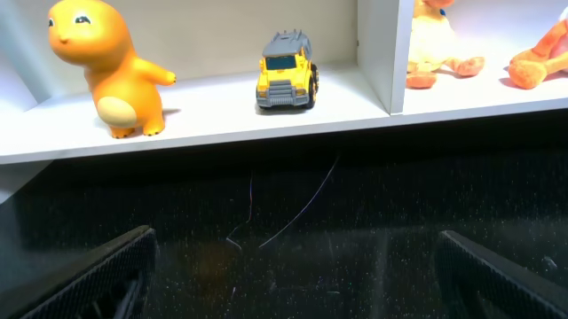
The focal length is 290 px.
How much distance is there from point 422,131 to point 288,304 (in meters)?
0.338

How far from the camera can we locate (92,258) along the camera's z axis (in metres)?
0.077

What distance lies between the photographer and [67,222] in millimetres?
369

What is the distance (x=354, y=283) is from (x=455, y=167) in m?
0.216

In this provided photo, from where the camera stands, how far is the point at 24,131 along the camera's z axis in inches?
15.05

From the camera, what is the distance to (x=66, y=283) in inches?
2.55

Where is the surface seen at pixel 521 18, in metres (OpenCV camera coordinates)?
(0.322, -0.188, 0.377)

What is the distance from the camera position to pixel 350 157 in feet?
1.341

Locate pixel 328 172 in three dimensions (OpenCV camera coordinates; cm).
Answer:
(6.9, 1.6, 38.7)

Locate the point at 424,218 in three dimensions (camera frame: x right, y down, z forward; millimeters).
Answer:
(153, 61, 299)

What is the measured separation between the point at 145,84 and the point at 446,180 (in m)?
0.359

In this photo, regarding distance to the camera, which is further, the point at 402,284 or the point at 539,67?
the point at 539,67

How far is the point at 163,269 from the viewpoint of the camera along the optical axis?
0.287m

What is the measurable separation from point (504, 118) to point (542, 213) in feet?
0.715

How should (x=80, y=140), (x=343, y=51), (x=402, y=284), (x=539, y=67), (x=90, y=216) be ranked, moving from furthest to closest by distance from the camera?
(x=343, y=51) → (x=90, y=216) → (x=80, y=140) → (x=539, y=67) → (x=402, y=284)

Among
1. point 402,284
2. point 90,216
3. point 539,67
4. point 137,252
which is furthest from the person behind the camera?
point 90,216

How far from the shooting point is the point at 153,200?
1.258ft

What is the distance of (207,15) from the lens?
0.422m

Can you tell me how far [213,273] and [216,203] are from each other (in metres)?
0.103

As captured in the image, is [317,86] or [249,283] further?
[317,86]

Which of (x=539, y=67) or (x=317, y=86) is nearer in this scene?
(x=539, y=67)

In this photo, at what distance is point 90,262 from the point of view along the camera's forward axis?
0.074m

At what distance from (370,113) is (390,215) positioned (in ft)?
0.365
